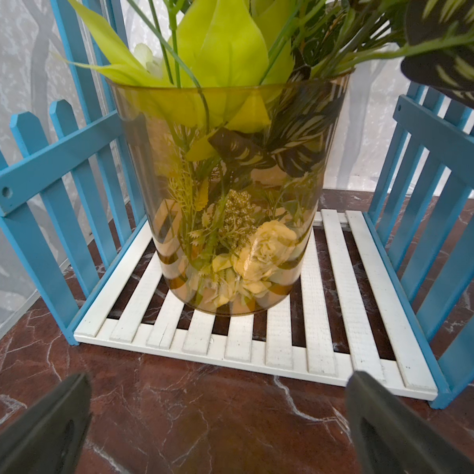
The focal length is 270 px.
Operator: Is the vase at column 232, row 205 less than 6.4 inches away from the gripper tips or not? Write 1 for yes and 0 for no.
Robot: 1
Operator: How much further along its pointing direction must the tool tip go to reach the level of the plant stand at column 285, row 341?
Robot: approx. 3.5 inches
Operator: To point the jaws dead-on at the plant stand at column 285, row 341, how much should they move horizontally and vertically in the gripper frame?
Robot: right 2.2 inches, down 3.0 inches
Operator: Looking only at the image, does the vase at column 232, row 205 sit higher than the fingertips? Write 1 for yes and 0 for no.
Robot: 1
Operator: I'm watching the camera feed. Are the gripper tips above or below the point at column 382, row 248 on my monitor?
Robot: below
